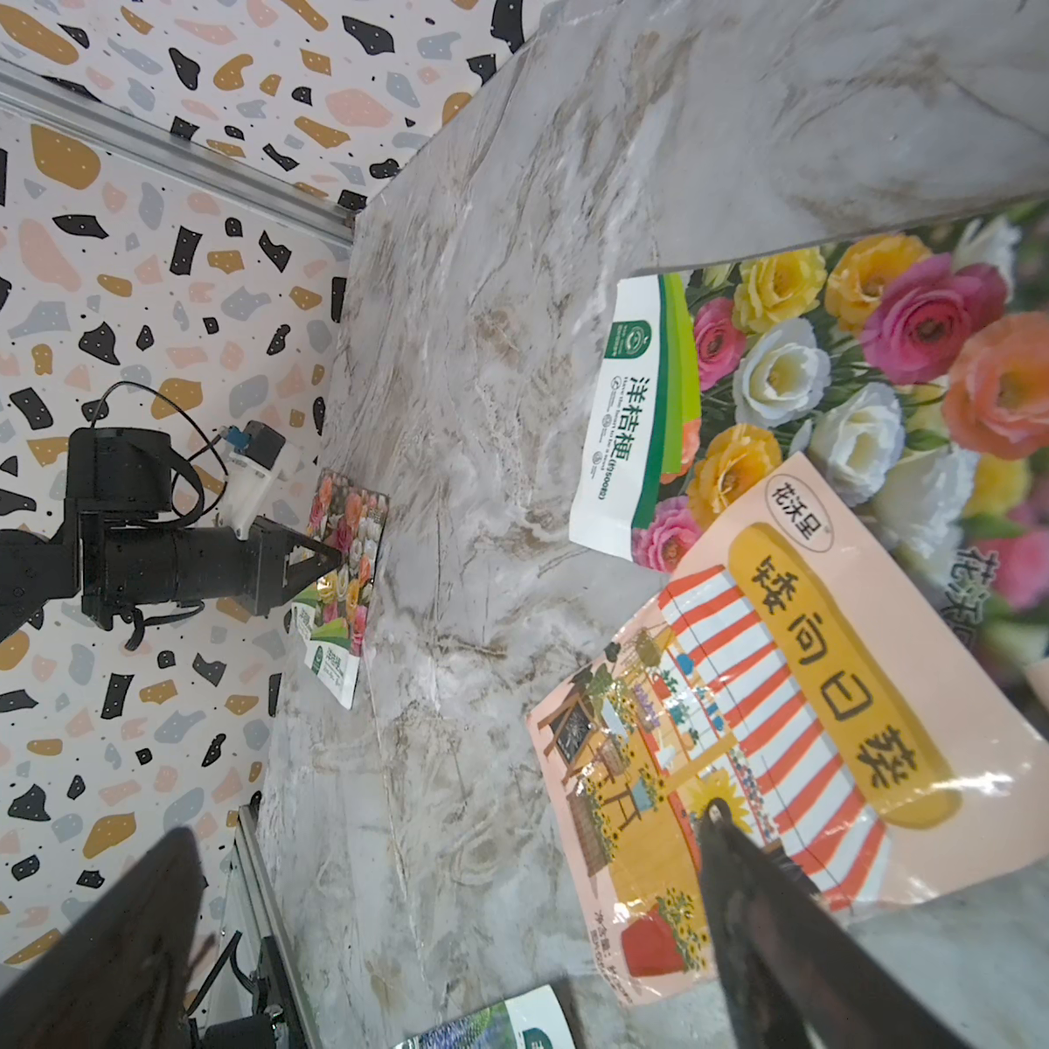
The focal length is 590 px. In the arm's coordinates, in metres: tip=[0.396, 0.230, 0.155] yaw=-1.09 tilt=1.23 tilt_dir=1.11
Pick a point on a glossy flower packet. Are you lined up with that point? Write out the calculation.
Glossy flower packet: pixel (927, 355)
Going straight down, the gripper lands at: (880, 832)
Gap right in the image ≈ 0.043 m
Gap up in the image ≈ 0.116 m
Image right, in the arm's axes = (cos(yaw), sin(yaw)) = (cos(-1.09), sin(-1.09)) = (0.462, -0.887)
Image up, in the arm's axes = (-sin(yaw), cos(yaw)) = (0.887, 0.462)
Move = gap right × image right + gap up × image up = 0.043 × (0.462, -0.887) + 0.116 × (0.887, 0.462) = (0.123, 0.015) m
New position = tip + move = (0.396, 0.230) + (0.123, 0.015) = (0.519, 0.245) m
Distance to move = √(0.123² + 0.015²) = 0.124 m
Lined up (within 0.02 m)? 0.124 ≥ 0.02, so no
